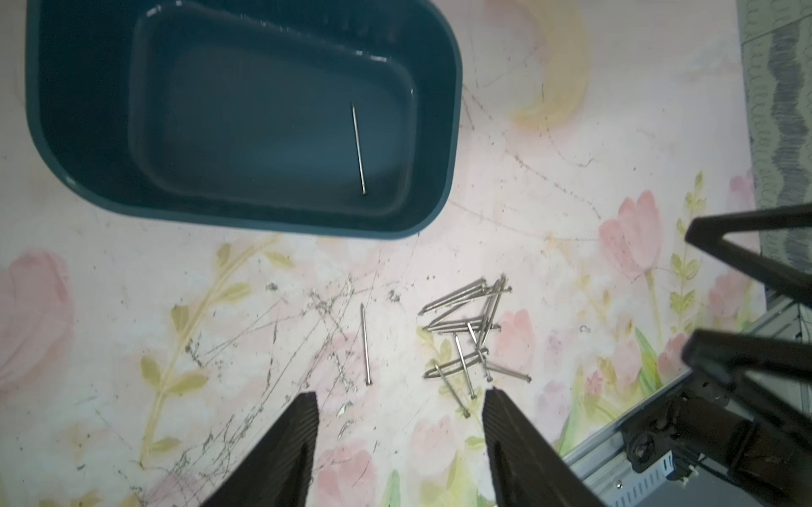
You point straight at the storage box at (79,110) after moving 187 mm to the left and 80 mm up.
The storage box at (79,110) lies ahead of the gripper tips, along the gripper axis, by 119 mm.
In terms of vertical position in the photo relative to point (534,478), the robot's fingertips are further up.
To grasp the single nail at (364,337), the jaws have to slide left.
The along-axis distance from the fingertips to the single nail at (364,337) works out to 144 mm.
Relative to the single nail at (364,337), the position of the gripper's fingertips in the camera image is lower.
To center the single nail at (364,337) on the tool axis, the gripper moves 34 mm to the left and 106 mm down.
